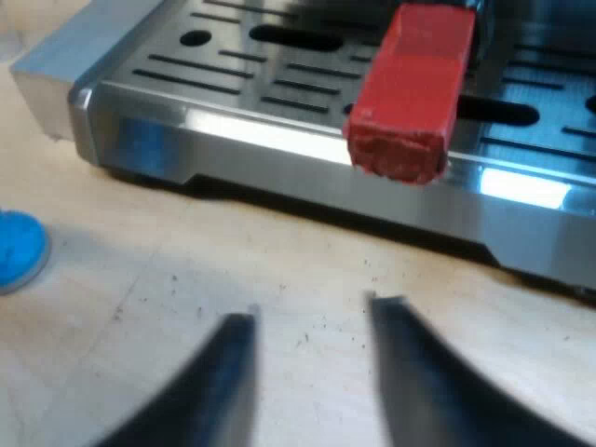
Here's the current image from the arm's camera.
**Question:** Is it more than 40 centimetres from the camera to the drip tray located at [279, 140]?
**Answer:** No

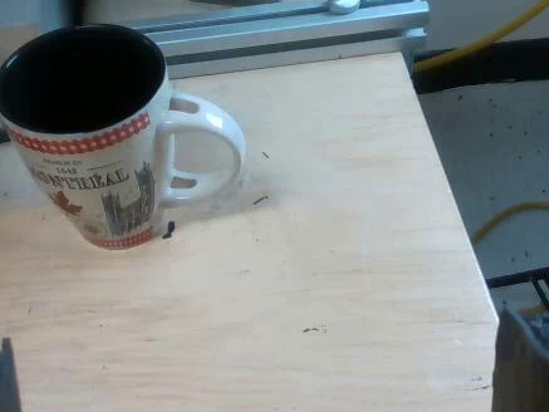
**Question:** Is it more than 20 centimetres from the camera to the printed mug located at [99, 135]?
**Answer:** Yes

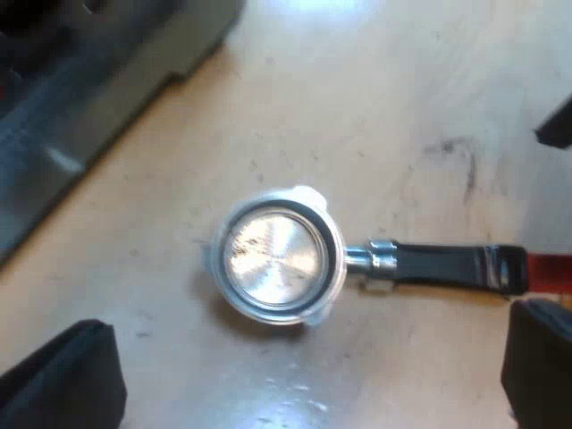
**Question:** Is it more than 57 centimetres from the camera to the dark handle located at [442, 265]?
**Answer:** No

